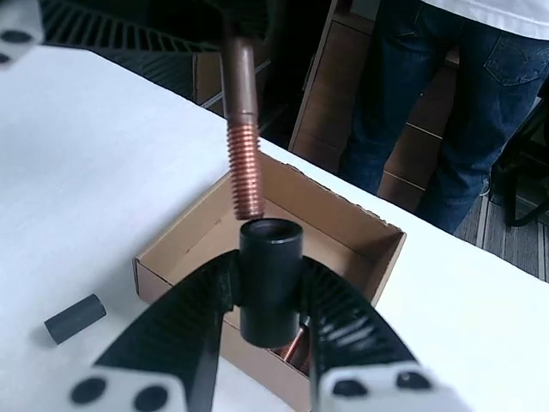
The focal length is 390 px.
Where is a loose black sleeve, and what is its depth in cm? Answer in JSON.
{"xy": [74, 318], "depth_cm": 26.1}
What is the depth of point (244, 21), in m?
0.106
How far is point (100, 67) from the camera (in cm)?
47.7
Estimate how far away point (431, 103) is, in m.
1.127
